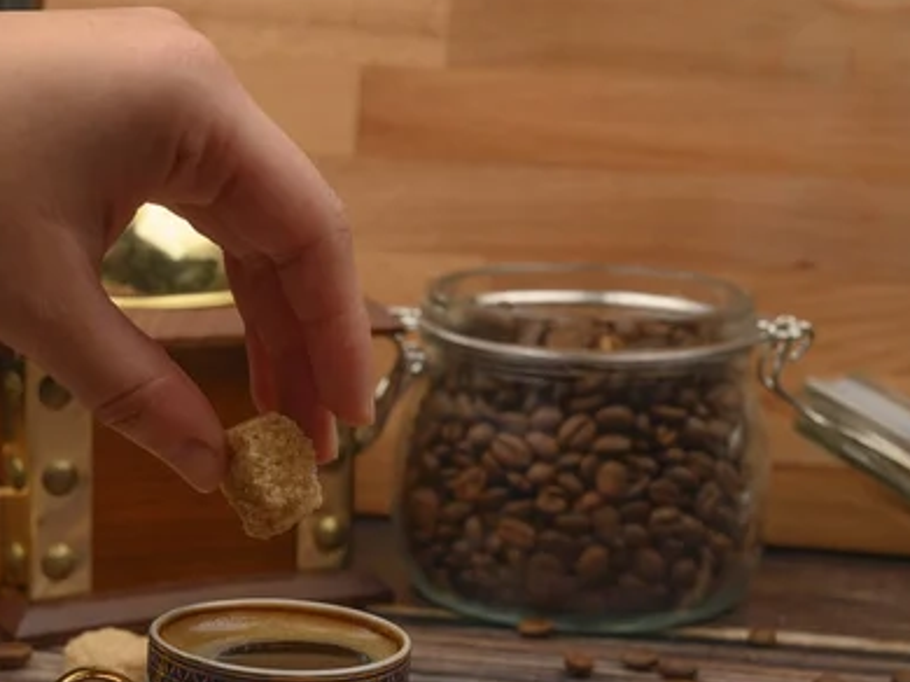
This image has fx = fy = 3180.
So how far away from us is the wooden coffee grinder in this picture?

approximately 98.2 cm

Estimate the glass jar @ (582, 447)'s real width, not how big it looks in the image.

approximately 11.5 cm

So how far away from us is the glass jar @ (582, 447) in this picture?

approximately 99.1 cm

